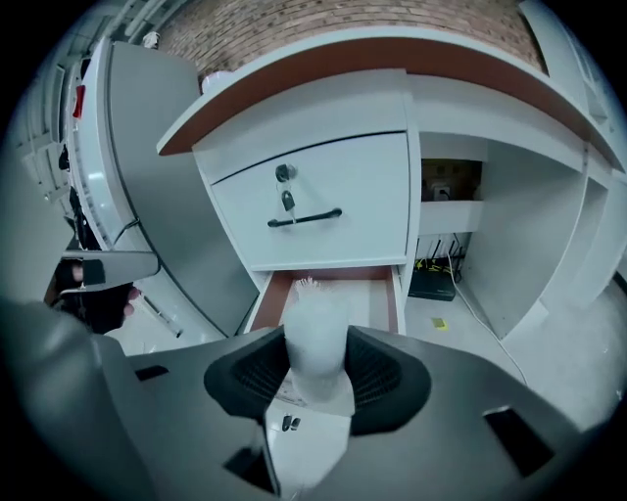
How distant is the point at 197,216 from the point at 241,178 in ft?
1.847

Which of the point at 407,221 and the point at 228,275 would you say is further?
the point at 228,275

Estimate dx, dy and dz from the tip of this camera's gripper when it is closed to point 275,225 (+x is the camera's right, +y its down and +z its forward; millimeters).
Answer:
(-58, -96, 128)

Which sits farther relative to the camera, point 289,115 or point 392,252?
point 392,252

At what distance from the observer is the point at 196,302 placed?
0.539 m

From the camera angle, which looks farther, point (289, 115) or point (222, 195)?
point (222, 195)

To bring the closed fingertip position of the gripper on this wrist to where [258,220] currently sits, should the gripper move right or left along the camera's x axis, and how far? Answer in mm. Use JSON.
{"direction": "left", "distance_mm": 96}

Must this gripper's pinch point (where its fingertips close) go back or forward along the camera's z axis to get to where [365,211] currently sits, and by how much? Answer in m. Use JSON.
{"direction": "forward", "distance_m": 0.104}

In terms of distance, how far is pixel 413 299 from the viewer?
656 millimetres

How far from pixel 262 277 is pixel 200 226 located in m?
0.507

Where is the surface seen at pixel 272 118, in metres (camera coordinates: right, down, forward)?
(-0.058, -0.180, 0.157)

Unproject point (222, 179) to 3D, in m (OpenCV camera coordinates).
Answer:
(-0.162, -0.127, 0.220)

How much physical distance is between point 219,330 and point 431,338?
1.008m

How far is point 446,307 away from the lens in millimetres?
556

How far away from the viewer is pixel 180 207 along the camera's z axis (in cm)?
49.1

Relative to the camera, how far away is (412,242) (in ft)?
0.719

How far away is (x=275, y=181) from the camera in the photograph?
0.684 feet

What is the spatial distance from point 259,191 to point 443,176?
69.3 cm

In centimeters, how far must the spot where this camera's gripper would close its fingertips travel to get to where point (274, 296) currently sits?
22.9

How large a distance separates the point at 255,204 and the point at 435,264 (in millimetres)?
962

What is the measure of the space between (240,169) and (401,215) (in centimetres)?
26.0

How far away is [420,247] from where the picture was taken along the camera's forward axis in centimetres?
74.0

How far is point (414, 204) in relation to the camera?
0.187 m

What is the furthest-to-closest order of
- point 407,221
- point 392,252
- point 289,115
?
point 392,252, point 407,221, point 289,115

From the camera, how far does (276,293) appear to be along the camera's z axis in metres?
0.324

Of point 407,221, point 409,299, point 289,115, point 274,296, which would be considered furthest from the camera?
point 409,299

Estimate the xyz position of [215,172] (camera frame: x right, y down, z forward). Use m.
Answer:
(-0.176, -0.139, 0.213)
